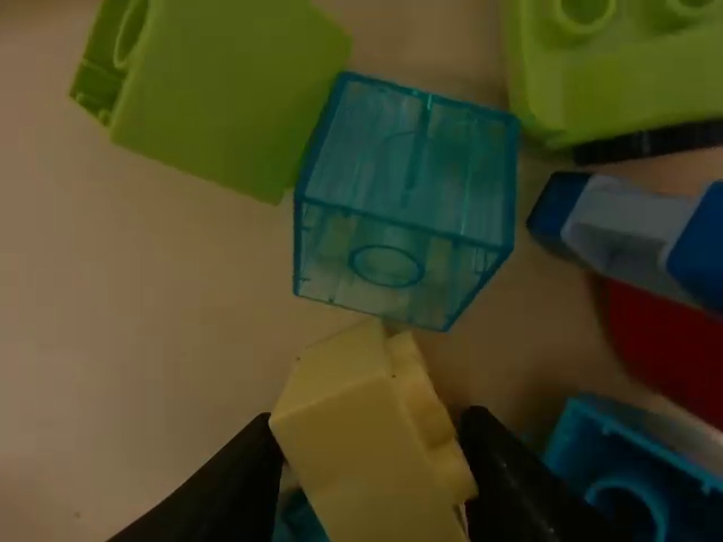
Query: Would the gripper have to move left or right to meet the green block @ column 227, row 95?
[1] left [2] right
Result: [1]
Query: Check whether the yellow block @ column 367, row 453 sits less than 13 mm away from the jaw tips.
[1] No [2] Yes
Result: [1]
